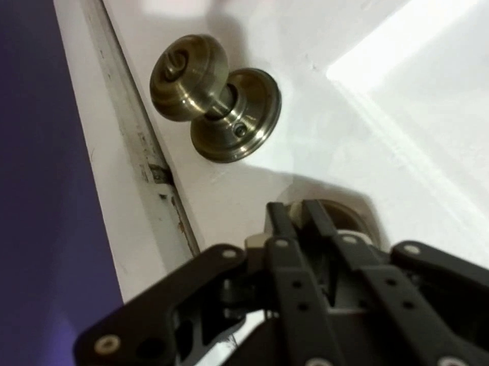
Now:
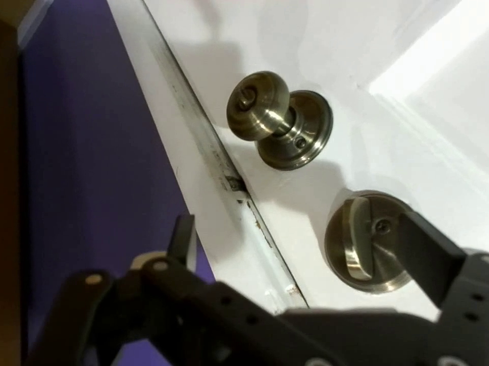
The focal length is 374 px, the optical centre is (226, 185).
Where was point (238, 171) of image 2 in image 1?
[167, 160]
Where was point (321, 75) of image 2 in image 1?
[272, 52]
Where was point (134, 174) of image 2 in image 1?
[47, 154]
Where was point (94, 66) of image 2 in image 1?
[17, 24]
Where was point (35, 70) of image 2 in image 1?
out of view
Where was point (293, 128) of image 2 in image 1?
[232, 111]
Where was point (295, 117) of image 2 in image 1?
[236, 99]
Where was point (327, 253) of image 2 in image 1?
hidden
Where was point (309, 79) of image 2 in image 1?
[258, 55]
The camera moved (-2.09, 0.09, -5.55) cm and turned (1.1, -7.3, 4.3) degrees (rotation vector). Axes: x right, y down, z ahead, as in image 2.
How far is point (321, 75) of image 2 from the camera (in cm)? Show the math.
In image 1: (272, 52)
Lens distortion: small
Without the rotation = (272, 52) rotated by (-1.1, 7.3, -4.3) degrees = (311, 52)
Shift in y = 52 - 75 = -23 px
Pixels from centre = 52 - 185 = -133 px
Depth = (focal length × move down - pixels from centre × move ahead) / shift = (374 × 0.09 - (-133) × (-5.55)) / (-23) = (33.66 - 738.15) / (-23) = -704.49 / (-23) = 30.6 cm
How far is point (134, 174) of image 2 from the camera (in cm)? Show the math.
In image 1: (47, 154)
Lens distortion: small
Without the rotation = (47, 154) rotated by (-1.1, 7.3, -4.3) degrees = (101, 174)
Shift in x = 101 - 134 = -33 px
Pixels from centre = 101 - 226 = -125 px
Depth = (focal length × move right - pixels from centre × move ahead) / shift = (374 × (-2.09) - (-125) × (-5.55)) / (-33) = (-781.66 - 693.75) / (-33) = -1475.41 / (-33) = 44.7 cm
